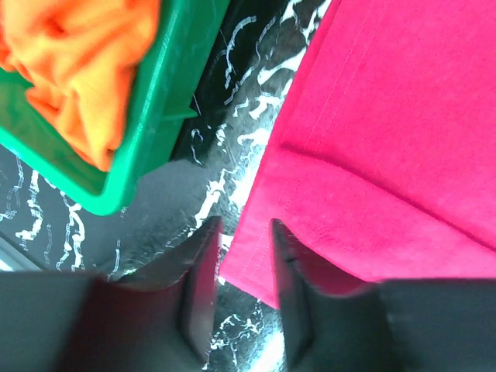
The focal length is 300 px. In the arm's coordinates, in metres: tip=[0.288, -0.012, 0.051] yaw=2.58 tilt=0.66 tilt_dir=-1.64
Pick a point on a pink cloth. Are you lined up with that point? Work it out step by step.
Pink cloth: pixel (377, 170)
Spot straight below the gripper: (270, 201)
Gap right in the image ≈ 0.059 m
Gap up in the image ≈ 0.025 m
Image right, in the arm's axes = (cos(yaw), sin(yaw)) = (cos(2.58), sin(2.58)) = (-0.846, 0.533)
Image up, in the arm's axes = (-sin(yaw), cos(yaw)) = (-0.533, -0.846)
Move = gap right × image right + gap up × image up = 0.059 × (-0.846, 0.533) + 0.025 × (-0.533, -0.846) = (-0.063, 0.010) m
Target = tip + move = (0.288, -0.012) + (-0.063, 0.010) = (0.225, -0.002) m
Length of the move = √((-0.063)² + 0.010²) = 0.064 m
Lined up (within 0.02 m)? 0.064 ≥ 0.02, so no
